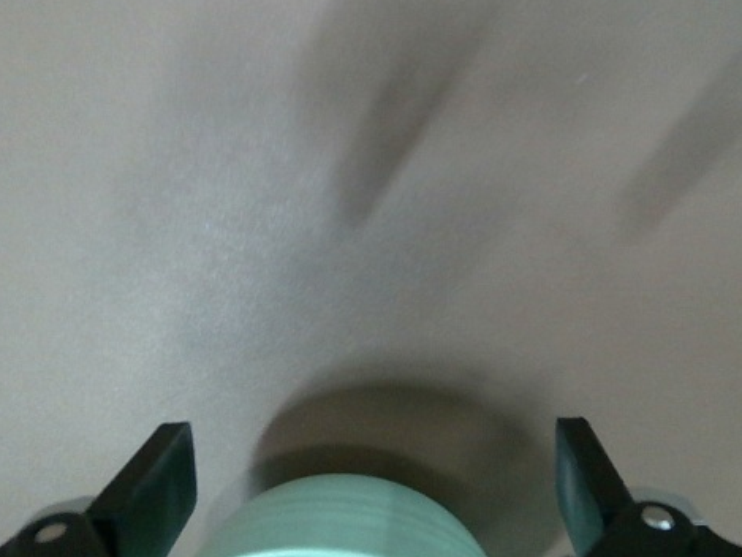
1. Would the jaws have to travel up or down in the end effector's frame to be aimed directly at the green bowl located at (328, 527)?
Down.
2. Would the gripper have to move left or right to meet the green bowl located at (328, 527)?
Left.
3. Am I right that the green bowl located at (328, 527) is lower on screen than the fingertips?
Yes.
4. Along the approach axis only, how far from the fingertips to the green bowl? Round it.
Around 4 cm.
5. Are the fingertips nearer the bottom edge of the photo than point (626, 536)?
No.
